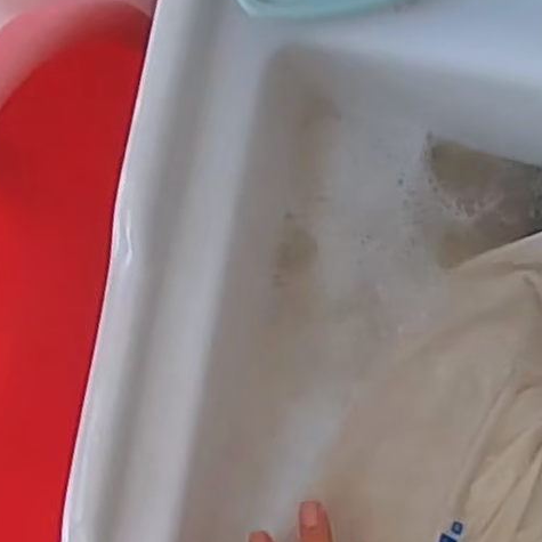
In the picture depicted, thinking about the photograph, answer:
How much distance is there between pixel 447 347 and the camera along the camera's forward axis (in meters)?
0.46

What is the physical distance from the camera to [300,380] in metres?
0.46

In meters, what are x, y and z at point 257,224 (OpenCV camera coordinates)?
(-0.007, -0.026, 0.462)

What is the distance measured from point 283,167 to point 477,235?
117mm

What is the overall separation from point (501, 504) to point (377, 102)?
23.4cm

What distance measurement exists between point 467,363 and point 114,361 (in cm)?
20.3

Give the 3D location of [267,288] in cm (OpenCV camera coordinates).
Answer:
(-0.1, 1.0, 46.5)

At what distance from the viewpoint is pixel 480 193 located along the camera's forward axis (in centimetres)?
46.6

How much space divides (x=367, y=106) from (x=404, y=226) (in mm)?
71

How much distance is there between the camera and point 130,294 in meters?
0.37

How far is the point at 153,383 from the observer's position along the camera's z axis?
37.2cm

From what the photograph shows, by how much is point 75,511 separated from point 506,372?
24.2 centimetres

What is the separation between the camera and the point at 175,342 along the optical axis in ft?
1.23

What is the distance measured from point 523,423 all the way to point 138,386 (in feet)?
0.72

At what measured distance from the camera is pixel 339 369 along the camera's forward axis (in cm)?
46.2

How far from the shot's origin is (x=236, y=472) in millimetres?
450

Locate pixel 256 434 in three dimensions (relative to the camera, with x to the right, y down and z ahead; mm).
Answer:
(-7, 90, 455)

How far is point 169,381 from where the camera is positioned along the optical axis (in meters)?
0.37
